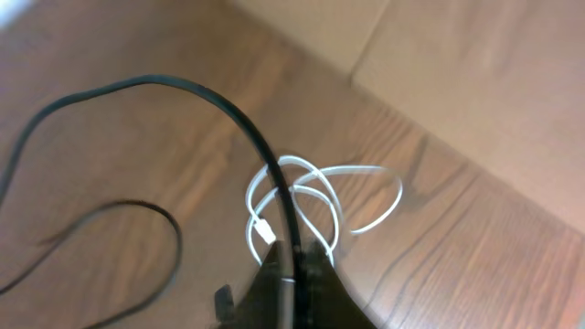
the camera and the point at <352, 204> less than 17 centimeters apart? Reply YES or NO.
NO.
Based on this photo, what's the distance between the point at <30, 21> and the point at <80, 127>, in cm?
16.8 centimeters.
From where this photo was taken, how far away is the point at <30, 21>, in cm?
39.0 centimeters.
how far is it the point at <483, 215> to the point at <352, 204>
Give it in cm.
16.4 centimeters.
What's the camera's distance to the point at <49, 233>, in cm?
33.9 centimeters.
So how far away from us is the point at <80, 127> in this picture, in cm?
36.5 centimeters.
